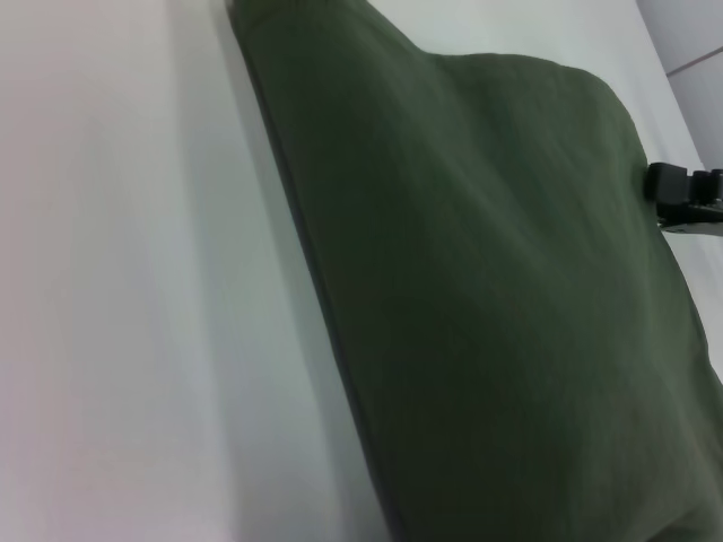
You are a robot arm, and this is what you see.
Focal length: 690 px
the depth at the spot at [642, 38]?
(A) 73.8 cm (B) 36.6 cm (C) 148.8 cm (D) 300.3 cm
A
How far would I have to move to get from the spot at [123, 447] to the spot at [136, 49] in a straight line?
(A) 10.2 cm (B) 20.5 cm
A
Estimate how far from the lens the spot at [232, 429] is.
(A) 16.3 cm (B) 28.7 cm
A
Of the spot at [163, 454] and the spot at [677, 121], which one is farther from the camera?
(A) the spot at [163, 454] (B) the spot at [677, 121]
B
